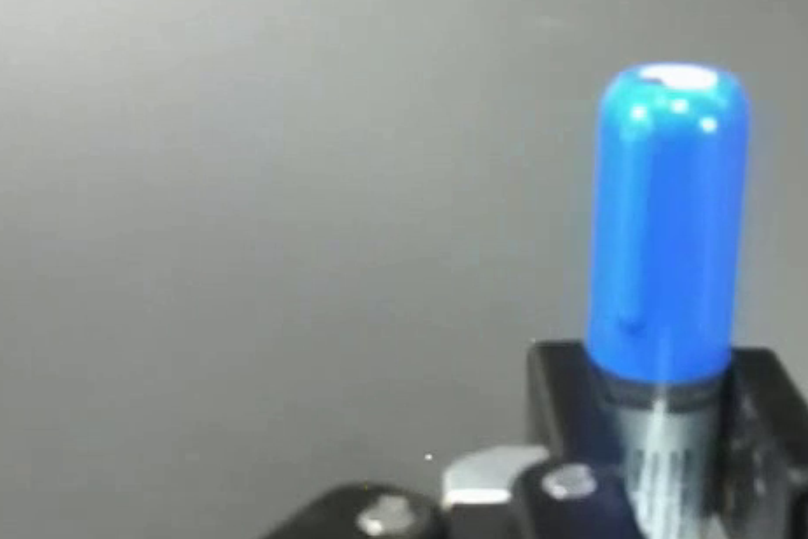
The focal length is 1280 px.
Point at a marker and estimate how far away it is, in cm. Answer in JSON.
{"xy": [668, 231], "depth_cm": 15.4}
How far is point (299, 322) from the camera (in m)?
0.358
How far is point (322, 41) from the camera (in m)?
0.369
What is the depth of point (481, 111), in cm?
36.7
